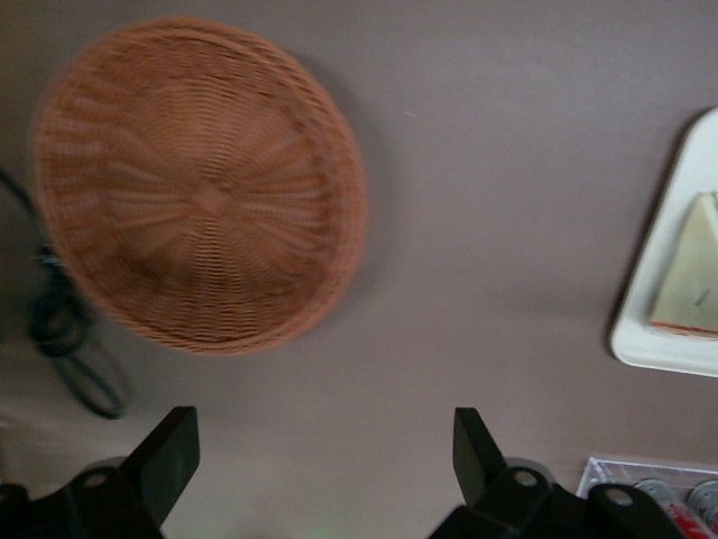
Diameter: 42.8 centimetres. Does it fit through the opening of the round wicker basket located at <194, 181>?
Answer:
Nope.
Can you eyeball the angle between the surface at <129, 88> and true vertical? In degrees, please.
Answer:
34
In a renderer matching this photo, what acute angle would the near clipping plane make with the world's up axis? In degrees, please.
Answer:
71
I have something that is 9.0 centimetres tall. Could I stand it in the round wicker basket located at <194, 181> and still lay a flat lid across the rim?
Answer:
Nope.
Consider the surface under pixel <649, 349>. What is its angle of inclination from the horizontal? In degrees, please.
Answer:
1
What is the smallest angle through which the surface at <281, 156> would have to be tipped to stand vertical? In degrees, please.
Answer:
89
